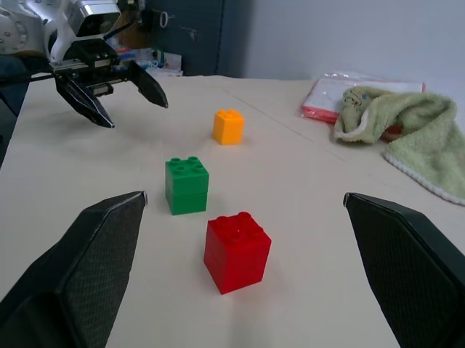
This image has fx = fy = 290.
the orange cube width across	40 mm
measured depth of the orange cube	379 mm
